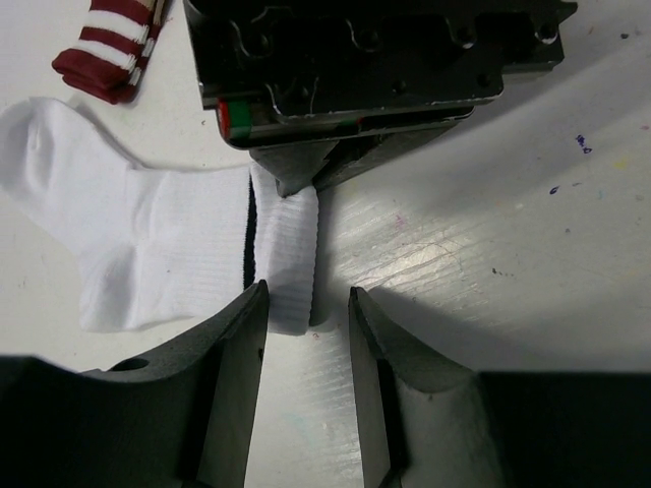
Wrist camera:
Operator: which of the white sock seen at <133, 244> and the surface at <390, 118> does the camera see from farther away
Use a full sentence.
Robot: Of the white sock seen at <133, 244> and the surface at <390, 118>, the camera is farther from the white sock seen at <133, 244>.
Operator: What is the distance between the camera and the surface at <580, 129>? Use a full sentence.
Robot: From where the picture was taken, the surface at <580, 129> is about 12.2 centimeters away.
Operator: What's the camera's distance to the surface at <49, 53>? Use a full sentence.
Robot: From the lens, the surface at <49, 53> is about 30.5 centimeters away.
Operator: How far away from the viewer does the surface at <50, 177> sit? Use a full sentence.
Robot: Relative to the camera, the surface at <50, 177> sits at a depth of 27.7 centimeters.
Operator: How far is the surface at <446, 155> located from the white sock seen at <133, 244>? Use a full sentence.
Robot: The segment joining the surface at <446, 155> and the white sock seen at <133, 244> has a length of 18.0 centimeters.
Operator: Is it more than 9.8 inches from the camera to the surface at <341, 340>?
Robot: No.
